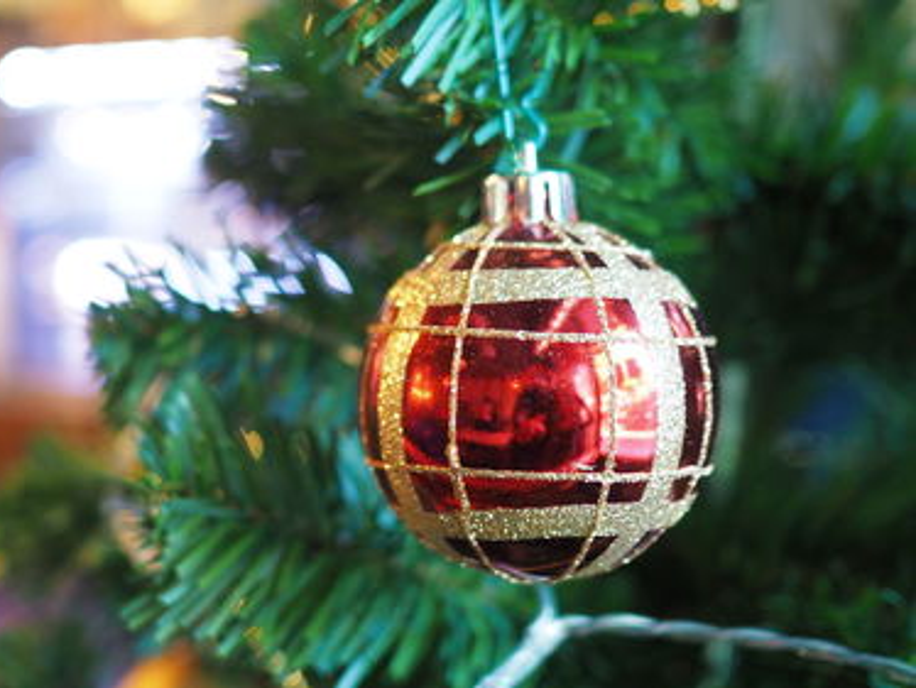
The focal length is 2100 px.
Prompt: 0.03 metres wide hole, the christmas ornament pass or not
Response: No

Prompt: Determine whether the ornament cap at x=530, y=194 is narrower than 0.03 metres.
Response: Yes

